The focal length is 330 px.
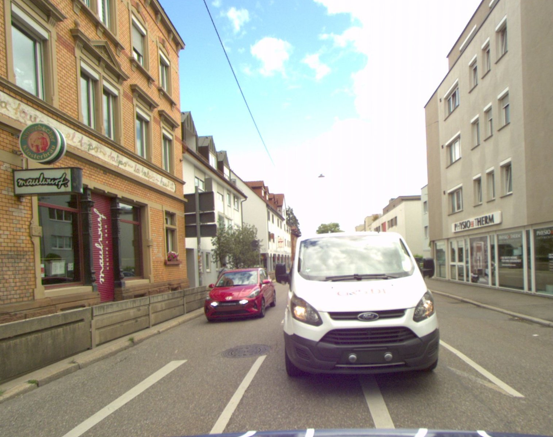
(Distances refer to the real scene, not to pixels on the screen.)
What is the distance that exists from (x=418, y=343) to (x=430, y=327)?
342mm

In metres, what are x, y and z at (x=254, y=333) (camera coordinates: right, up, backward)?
(-0.52, -2.82, -7.96)

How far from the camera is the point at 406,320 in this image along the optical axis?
334 cm

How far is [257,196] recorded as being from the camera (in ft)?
144

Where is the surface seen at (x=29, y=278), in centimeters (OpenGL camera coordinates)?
(-509, -131, -742)

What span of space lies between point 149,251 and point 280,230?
139ft

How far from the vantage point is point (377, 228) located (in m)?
68.2

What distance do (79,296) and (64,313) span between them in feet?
2.20

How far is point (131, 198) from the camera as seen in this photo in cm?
1153

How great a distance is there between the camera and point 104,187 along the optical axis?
1028cm

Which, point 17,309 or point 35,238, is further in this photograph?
point 35,238

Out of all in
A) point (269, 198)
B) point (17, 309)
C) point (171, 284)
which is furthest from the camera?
point (269, 198)

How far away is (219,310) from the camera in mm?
9129

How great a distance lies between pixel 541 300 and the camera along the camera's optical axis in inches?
377

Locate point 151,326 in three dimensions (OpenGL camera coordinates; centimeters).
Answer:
(-312, -276, -852)

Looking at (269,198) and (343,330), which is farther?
(269,198)

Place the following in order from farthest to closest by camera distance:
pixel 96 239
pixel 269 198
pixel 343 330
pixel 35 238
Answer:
pixel 269 198, pixel 96 239, pixel 35 238, pixel 343 330

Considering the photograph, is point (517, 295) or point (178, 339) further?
point (517, 295)

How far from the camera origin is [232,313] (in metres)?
9.11

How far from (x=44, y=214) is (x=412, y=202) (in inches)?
1725

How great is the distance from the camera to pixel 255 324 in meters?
9.15

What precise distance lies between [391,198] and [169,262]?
174 ft

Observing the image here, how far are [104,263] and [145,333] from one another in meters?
3.02
